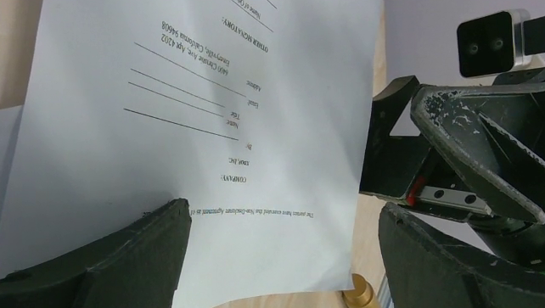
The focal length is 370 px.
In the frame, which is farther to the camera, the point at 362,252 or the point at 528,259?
the point at 362,252

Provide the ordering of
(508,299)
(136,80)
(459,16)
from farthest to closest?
1. (459,16)
2. (136,80)
3. (508,299)

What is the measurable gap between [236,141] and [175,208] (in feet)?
0.17

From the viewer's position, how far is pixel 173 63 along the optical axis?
5.44 inches

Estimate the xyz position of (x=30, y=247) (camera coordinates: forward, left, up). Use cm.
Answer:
(10.1, 6.7, -2.6)

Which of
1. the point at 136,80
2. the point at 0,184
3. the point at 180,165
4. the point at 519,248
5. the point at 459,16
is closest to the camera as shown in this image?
the point at 0,184

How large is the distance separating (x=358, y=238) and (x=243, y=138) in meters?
0.26

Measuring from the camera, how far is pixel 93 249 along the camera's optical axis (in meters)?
0.09

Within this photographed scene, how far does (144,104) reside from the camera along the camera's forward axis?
129 mm

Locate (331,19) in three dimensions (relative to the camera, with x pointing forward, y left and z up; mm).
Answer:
(258, -41, 94)

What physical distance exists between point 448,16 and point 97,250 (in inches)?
16.76

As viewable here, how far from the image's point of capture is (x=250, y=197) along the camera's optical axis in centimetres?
19.6

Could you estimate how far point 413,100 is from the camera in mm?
145

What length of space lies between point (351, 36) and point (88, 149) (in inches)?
9.26

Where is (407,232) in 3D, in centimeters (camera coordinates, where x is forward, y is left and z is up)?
(11.2, -4.2, -2.4)

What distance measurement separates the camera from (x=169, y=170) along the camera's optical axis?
0.14 m

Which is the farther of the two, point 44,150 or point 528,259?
point 528,259

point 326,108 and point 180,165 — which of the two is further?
point 326,108

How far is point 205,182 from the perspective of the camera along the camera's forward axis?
0.16m

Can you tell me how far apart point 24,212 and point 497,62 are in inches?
11.25

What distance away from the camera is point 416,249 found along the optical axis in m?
0.10

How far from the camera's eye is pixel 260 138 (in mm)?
197
